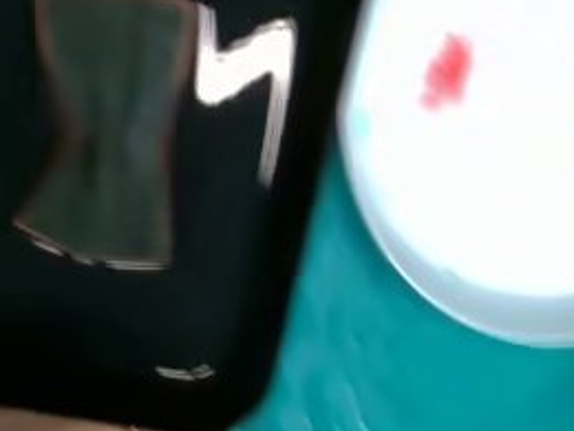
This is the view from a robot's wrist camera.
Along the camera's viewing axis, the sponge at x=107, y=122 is 9 inches out.
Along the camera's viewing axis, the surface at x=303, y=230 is 10 inches out.
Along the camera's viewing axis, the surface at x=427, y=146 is 11 inches out.
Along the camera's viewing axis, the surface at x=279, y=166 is 11 inches out.
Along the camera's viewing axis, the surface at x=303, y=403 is 12 inches out.
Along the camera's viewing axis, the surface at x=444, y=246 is 12 inches out.
